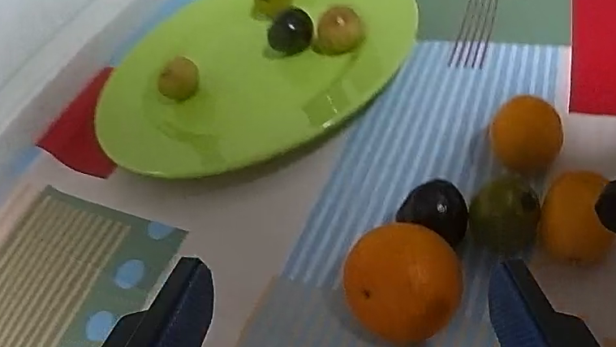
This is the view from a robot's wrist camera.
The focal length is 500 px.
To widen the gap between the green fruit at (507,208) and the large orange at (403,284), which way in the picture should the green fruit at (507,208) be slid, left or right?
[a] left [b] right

[b]

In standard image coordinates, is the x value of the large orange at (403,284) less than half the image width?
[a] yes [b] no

[b]

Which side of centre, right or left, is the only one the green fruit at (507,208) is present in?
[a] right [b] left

[a]

